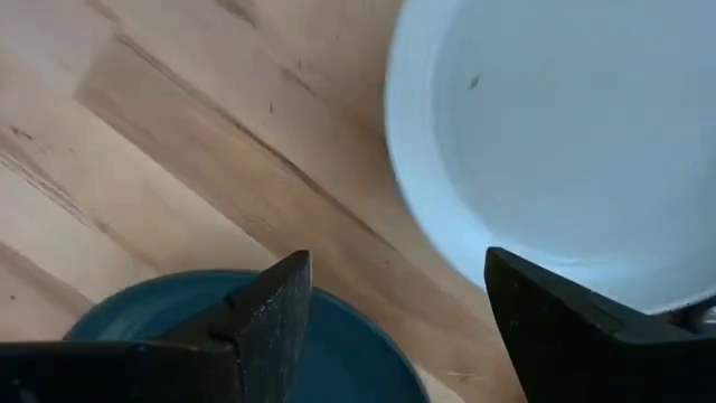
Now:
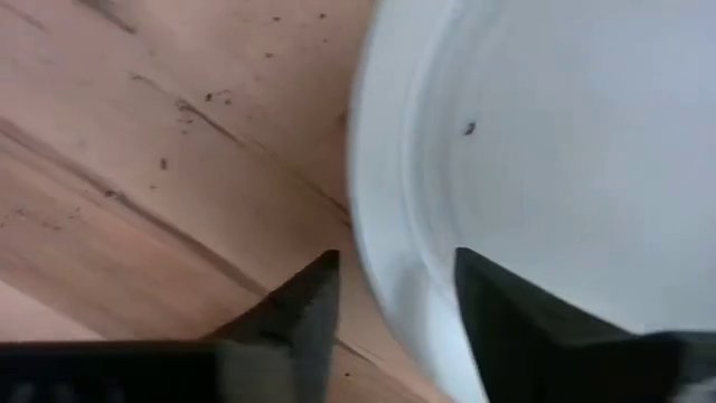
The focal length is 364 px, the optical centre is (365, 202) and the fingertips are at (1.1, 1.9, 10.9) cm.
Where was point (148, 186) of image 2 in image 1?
[261, 122]
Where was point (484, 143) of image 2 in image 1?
[487, 93]
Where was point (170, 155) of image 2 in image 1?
[276, 102]
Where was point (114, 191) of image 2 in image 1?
[241, 125]
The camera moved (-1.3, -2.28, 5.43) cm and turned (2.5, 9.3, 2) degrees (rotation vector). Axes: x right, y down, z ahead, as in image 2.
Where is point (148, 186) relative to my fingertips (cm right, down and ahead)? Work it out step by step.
Match in image 1: (261, 122)
Lens distortion: small
Corrected for the turn = (261, 122) rotated by (-2.5, -9.3, -2) degrees = (192, 139)
Shift in y = 139 - 186 = -47 px
Pixels from centre = 139 - 202 = -63 px
Depth = (focal length * move down - pixels from centre * move ahead) / shift = (364 * (-2.28) - (-63) * 5.43) / (-47) = (-829.92 - (-342.09)) / (-47) = -487.83 / (-47) = 10.4 cm
Right of the camera = (x - centre x) * depth / focal length = (148 - 365) * 10.4 / 364 = -6.2 cm
Down from the camera = (y - centre y) * depth / focal length = (186 - 202) * 10.4 / 364 = -0.5 cm
From the fingertips = (right, down, depth) - fingertips = (-6.2, -0.5, 10.4) - (1.1, 1.9, 10.9) = (-7.3, -2.4, -0.5) cm
Is that point where the fingertips would close? no
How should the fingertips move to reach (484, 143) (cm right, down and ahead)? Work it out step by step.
Match in image 1: (487, 93)
Lens distortion: small
Corrected for the turn = (487, 93) rotated by (-2.5, -9.3, -2) degrees = (420, 111)
Shift in x = 420 - 484 = -64 px
Pixels from centre = 420 - 365 = 55 px
Depth = (focal length * move right - pixels from centre * move ahead) / shift = (364 * (-1.3) - 55 * 5.43) / (-64) = (-473.2 - 298.65) / (-64) = -771.85 / (-64) = 12.1 cm
Right of the camera = (x - centre x) * depth / focal length = (484 - 365) * 12.1 / 364 = 4.0 cm
Down from the camera = (y - centre y) * depth / focal length = (143 - 202) * 12.1 / 364 = -2.0 cm
From the fingertips = (right, down, depth) - fingertips = (4.0, -2.0, 12.1) - (1.1, 1.9, 10.9) = (2.9, -3.9, 1.2) cm
Is that point where the fingertips would close? no
